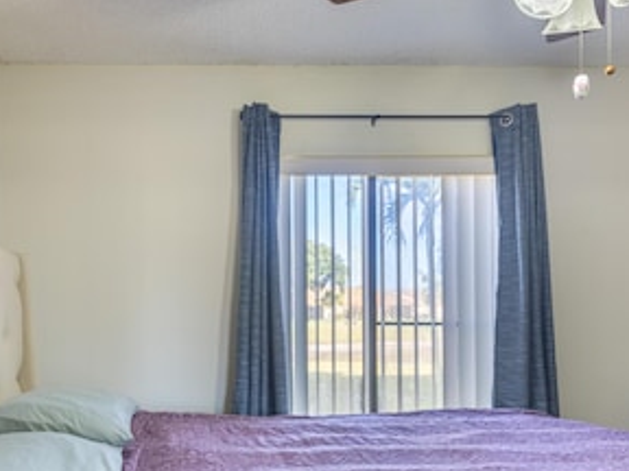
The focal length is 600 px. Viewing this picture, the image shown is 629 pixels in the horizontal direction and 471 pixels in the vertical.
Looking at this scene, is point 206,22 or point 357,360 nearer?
point 206,22

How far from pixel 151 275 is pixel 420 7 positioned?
155 centimetres

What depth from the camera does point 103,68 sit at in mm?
2823

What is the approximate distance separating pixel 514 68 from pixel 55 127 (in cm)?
221

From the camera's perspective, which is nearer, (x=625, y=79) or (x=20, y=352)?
(x=20, y=352)

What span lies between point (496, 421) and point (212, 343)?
4.05ft

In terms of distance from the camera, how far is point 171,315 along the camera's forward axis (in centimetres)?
278

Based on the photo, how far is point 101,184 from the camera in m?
2.76

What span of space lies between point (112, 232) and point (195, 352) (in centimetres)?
70

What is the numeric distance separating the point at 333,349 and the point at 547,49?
5.36 ft

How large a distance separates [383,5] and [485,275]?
4.52ft

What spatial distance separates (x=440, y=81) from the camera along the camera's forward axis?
3.25 m

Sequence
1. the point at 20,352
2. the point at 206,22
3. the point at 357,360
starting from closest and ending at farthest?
the point at 20,352 < the point at 206,22 < the point at 357,360

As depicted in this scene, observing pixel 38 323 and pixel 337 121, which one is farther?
pixel 337 121

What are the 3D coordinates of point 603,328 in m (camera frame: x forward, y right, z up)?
(3.34, 1.36, -0.49)

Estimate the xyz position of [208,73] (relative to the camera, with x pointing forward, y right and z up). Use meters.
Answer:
(2.95, -0.52, 0.76)

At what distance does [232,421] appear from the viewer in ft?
7.21

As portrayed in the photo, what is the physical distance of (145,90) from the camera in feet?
9.38

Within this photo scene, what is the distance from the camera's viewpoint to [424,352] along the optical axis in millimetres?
3107

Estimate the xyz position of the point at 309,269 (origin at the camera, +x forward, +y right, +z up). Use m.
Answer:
(3.01, -0.05, -0.17)

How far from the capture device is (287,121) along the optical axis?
304 cm

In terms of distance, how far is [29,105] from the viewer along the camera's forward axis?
271 centimetres

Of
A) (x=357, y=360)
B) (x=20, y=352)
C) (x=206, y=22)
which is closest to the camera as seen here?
(x=20, y=352)
